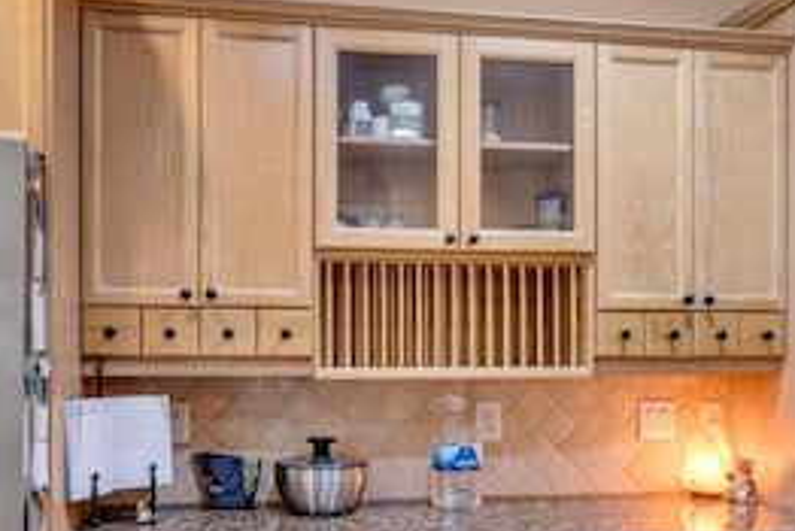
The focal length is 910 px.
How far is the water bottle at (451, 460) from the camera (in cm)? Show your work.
Edge pixels: (455, 394), (455, 510)
Physical size ≈ 35.9 cm
Size in pixels = 510 − 394 = 116 px
Distance from the camera = focal length × physical size ÷ size in pixels = 910 × 35.9 ÷ 116 = 281.6 cm
